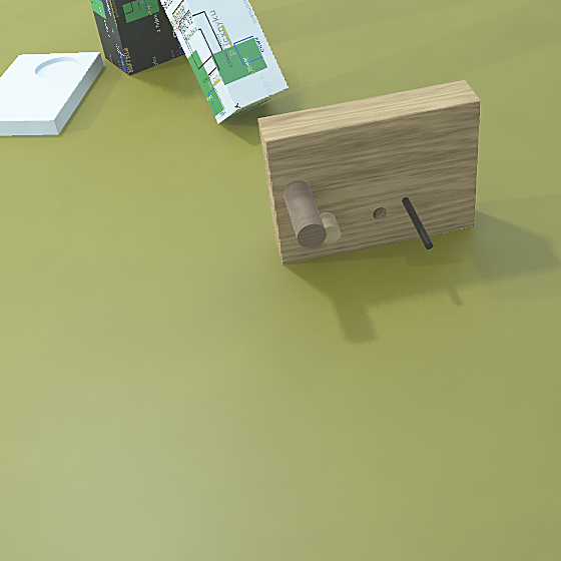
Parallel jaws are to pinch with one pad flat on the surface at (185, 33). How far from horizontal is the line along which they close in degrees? 0
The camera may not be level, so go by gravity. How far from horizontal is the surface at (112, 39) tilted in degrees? 90
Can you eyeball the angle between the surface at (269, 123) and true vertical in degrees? 90
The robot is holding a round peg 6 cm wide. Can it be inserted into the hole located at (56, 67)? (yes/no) no
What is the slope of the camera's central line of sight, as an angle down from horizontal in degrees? 40
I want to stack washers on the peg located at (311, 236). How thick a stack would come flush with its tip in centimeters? 4
